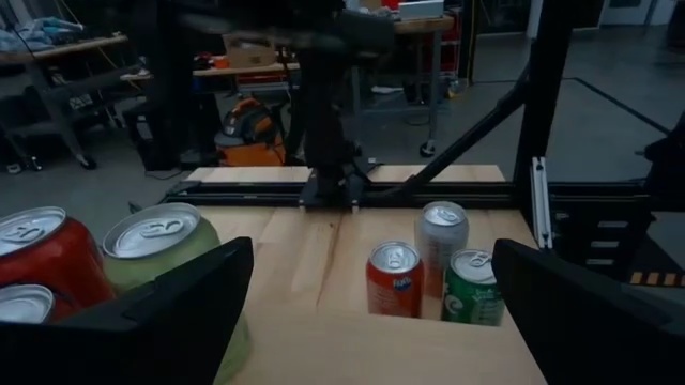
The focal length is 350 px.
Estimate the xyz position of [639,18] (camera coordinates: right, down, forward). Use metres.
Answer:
(4.560, -2.736, 5.317)

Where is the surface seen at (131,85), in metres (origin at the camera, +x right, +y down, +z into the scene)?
(-2.194, -1.134, 3.528)

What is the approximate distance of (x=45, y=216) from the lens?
0.231 metres

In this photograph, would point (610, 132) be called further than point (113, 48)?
No

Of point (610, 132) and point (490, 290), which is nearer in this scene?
point (490, 290)

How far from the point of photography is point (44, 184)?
9.253 ft

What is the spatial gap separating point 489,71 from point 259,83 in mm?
2794

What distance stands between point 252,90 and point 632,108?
3560mm

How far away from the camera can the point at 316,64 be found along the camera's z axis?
0.208 meters

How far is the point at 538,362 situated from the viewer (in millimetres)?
87

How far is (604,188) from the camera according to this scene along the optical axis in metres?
0.633

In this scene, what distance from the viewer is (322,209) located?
2.274ft

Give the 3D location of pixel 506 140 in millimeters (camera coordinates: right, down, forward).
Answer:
(1276, -432, 2719)

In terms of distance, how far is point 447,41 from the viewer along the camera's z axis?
11.359 ft

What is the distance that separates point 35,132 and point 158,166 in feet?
3.803

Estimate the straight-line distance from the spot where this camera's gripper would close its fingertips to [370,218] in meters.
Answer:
0.544

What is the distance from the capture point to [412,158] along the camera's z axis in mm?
2603

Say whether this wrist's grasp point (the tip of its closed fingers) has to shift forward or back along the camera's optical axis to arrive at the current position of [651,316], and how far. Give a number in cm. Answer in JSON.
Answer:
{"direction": "back", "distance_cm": 4.9}

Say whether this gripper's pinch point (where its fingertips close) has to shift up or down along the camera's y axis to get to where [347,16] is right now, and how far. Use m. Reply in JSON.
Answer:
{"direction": "up", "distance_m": 0.123}

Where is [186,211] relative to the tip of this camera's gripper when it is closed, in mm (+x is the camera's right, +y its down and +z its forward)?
(-109, -9, 107)

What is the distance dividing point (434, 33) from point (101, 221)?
8.248 feet

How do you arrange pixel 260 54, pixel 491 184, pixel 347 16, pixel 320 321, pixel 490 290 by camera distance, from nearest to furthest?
pixel 347 16
pixel 320 321
pixel 490 290
pixel 491 184
pixel 260 54

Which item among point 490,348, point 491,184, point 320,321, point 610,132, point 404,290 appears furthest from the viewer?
point 610,132

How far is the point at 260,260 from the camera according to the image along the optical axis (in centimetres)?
57.4

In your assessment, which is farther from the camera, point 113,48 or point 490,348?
point 113,48

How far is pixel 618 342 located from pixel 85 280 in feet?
0.913

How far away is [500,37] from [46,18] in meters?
5.823
